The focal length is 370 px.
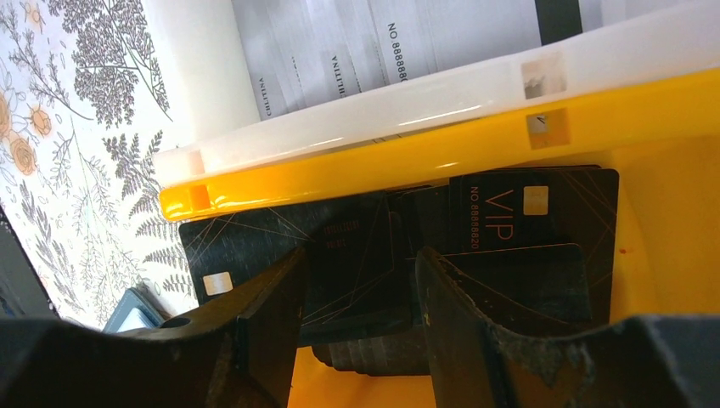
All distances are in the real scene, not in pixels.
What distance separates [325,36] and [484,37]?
0.068m

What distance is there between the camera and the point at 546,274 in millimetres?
122

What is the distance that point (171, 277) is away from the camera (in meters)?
0.236

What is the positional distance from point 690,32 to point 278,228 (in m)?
0.124

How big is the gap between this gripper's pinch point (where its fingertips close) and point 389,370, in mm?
61

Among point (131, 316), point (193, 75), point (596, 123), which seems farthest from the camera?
point (131, 316)

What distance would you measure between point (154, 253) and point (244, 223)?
13.5 cm

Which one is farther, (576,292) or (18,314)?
(18,314)

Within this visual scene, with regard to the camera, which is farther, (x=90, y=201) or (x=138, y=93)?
(x=90, y=201)

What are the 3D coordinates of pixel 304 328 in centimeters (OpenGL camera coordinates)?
(-2.3, -4.7, -14.2)

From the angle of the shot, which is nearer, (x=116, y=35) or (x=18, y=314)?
(x=116, y=35)

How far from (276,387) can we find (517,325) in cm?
6.5

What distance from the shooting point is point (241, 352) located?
72mm

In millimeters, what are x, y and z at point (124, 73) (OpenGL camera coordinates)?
(-140, 79, -213)

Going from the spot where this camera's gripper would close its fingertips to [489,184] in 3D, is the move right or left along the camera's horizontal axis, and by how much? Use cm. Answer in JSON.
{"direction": "right", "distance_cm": 4.3}

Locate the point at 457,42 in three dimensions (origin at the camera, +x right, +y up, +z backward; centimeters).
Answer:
(3.6, 6.4, -14.1)

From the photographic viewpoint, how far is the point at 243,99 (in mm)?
175

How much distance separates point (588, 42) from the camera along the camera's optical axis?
0.075 metres

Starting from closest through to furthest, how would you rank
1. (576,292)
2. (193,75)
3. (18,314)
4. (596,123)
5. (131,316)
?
(596,123) → (576,292) → (193,75) → (131,316) → (18,314)

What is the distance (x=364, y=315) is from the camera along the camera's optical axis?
5.48 inches

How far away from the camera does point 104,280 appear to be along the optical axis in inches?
10.42

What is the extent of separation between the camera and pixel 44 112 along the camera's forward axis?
0.819ft

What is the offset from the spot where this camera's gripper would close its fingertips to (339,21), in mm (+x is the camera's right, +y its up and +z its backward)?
(-10, 98, -7)

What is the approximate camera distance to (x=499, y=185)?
0.122m

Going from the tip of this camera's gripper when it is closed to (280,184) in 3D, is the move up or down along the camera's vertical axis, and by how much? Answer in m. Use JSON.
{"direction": "up", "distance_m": 0.024}

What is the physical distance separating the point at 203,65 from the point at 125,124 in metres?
0.098

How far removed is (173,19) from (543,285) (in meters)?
0.178
